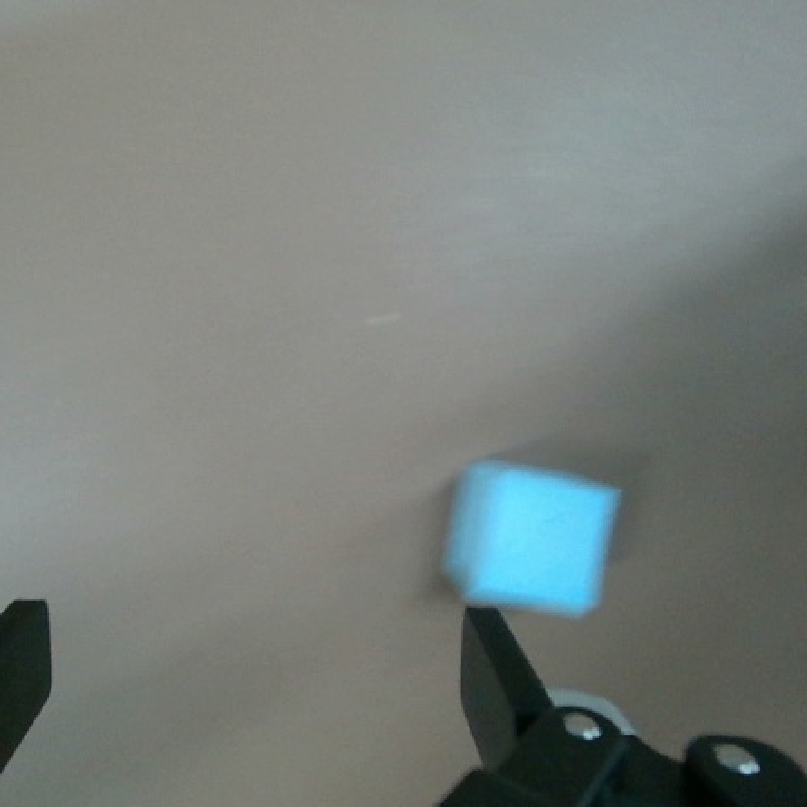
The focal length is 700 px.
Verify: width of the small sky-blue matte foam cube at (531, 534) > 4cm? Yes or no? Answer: yes
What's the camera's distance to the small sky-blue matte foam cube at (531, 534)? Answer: approximately 34.8cm
